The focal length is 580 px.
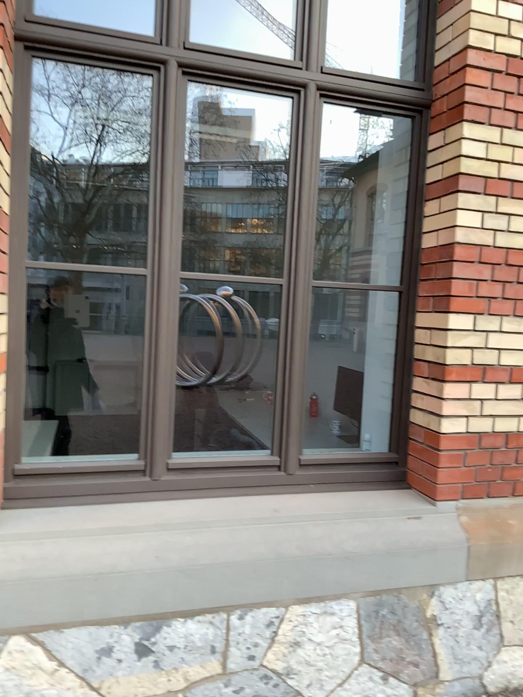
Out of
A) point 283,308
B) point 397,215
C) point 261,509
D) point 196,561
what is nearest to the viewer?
point 196,561

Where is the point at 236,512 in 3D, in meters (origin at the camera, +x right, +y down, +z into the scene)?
(-0.09, 0.64, 2.18)

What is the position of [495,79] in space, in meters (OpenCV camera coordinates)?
(0.95, -1.06, 2.35)

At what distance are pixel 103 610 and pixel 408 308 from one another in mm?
1694

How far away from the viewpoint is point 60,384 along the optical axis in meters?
4.64

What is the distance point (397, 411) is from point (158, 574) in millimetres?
1255

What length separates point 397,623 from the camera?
2316 mm

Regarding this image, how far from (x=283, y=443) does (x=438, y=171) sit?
132 cm

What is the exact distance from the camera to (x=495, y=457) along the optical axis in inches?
97.6

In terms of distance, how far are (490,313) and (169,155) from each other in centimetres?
144

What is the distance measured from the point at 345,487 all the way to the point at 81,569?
3.69 feet

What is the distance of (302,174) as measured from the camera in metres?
2.42

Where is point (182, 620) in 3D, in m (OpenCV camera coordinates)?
(-0.28, 0.99, 2.05)

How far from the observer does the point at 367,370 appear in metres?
2.96

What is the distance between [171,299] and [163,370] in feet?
0.92

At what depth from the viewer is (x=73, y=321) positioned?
4.57m

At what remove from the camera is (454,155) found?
93.9 inches

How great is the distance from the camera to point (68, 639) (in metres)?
1.94

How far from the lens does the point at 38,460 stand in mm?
2256

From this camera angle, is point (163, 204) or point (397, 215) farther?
point (397, 215)

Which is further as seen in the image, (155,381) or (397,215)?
(397,215)

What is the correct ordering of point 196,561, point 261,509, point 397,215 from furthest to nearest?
point 397,215, point 261,509, point 196,561
